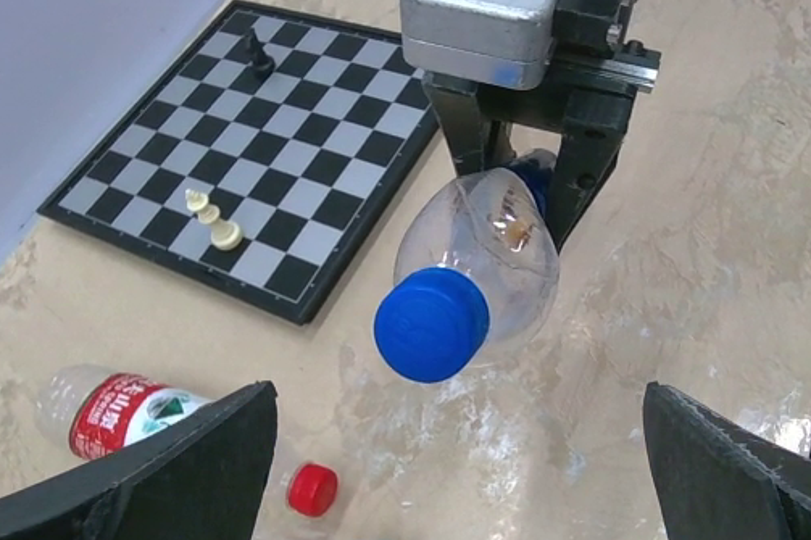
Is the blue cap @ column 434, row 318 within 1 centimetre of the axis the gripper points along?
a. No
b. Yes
a. No

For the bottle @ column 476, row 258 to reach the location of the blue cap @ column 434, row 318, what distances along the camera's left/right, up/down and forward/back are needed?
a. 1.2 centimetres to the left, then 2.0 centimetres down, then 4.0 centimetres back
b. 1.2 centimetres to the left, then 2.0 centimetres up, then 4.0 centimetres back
a. 1.2 centimetres to the left, then 2.0 centimetres down, then 4.0 centimetres back

